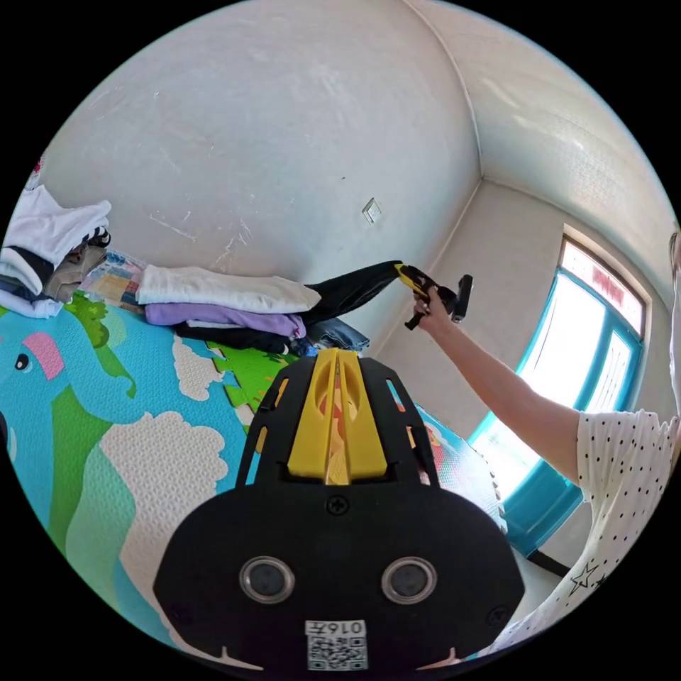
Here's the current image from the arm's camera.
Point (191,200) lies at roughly 0.47 m from the camera.
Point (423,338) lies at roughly 1.87 m from the camera.
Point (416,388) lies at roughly 1.88 m from the camera.
